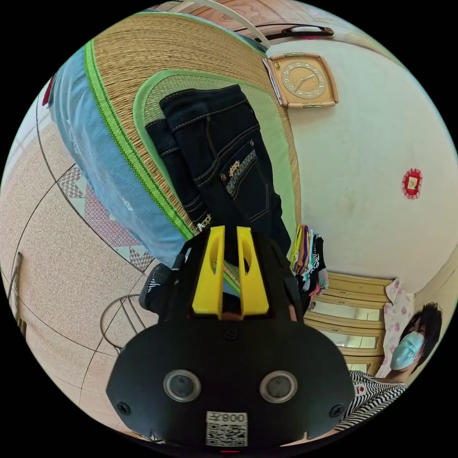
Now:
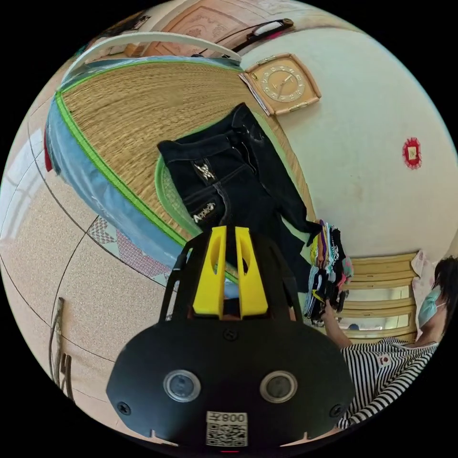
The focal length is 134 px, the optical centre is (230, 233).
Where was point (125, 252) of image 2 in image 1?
[91, 212]
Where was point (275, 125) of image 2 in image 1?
[284, 116]
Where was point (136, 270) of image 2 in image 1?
[98, 236]
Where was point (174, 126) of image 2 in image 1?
[184, 60]
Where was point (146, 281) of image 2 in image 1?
[107, 251]
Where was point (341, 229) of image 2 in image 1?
[324, 239]
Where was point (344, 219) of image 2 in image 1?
[330, 230]
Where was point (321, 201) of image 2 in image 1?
[311, 206]
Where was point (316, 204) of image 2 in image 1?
[305, 209]
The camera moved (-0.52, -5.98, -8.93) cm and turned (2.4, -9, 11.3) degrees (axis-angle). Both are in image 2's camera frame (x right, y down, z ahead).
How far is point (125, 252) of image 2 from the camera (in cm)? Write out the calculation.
In image 1: (91, 212)
Lens distortion: too large to triangulate
Estimated depth ≈ 60.4 cm
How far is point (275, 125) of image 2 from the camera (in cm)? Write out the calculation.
In image 1: (284, 116)
Lens distortion: too large to triangulate
Estimated depth ≈ 66.1 cm
